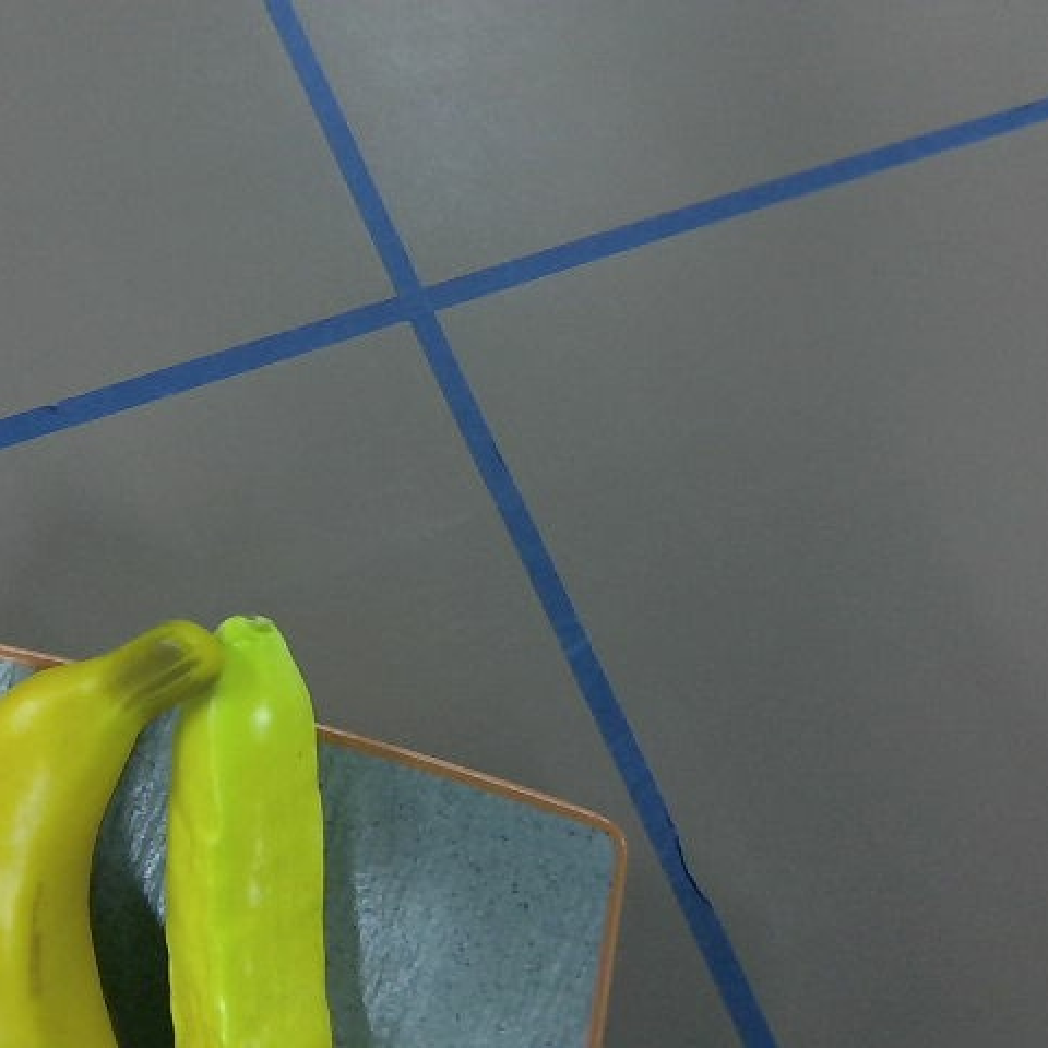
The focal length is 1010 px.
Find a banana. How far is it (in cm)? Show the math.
Pixel: (243, 861)
Edge pixels: (169, 836), (322, 830)
Apparent size = √((322 − 169)² + (836 − 830)²) = 153 px
Actual size ≈ 3.6 cm
Depth = focal length × actual size ÷ apparent size = 1010 × 3.6 ÷ 153 = 23.8 cm
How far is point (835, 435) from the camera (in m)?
0.39
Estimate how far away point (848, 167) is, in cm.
42.4
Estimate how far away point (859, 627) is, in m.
0.37
